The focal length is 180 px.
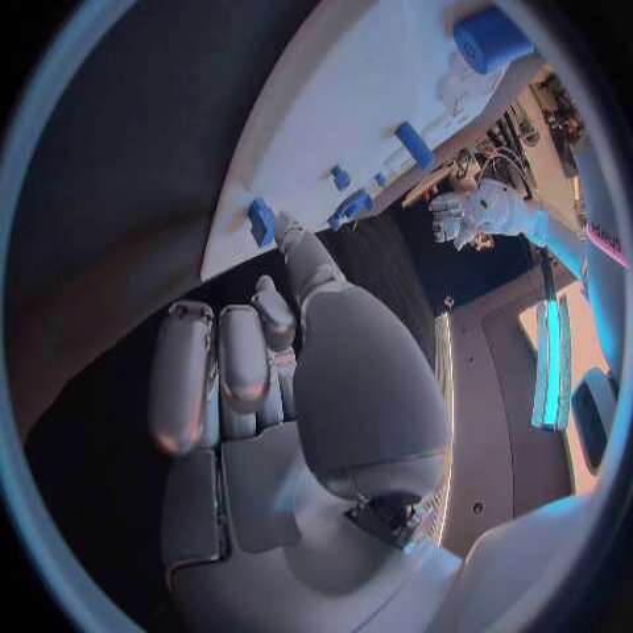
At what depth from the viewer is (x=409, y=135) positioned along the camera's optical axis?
0.11 metres

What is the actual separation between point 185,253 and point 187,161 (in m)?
0.07

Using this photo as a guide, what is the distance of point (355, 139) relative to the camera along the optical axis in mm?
101

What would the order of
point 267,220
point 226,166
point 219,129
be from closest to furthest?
point 219,129
point 226,166
point 267,220

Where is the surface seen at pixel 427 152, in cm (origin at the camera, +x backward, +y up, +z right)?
(-10.7, 11.1, 9.9)

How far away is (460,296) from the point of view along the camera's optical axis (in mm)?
2344

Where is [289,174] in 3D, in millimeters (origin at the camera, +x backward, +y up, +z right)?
(-99, 72, -14)

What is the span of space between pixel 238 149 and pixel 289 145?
0.03 meters

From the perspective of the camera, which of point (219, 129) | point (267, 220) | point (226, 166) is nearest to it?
point (219, 129)

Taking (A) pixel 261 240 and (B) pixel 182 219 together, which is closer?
(B) pixel 182 219

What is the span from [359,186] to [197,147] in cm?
23.9

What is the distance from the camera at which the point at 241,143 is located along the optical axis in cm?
7.4

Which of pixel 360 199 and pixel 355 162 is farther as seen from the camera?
pixel 360 199

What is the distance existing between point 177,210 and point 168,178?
23mm

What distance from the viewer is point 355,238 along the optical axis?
1.34 meters

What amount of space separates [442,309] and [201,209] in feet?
10.93

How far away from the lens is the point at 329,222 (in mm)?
300

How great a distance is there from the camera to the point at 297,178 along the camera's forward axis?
10.8cm

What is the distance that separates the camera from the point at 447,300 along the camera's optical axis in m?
2.44

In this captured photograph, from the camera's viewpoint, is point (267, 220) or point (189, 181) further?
point (267, 220)

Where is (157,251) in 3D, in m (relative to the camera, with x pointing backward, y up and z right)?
(-0.094, 0.036, -0.108)

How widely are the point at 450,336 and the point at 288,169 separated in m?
2.92

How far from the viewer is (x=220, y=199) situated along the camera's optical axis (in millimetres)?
99
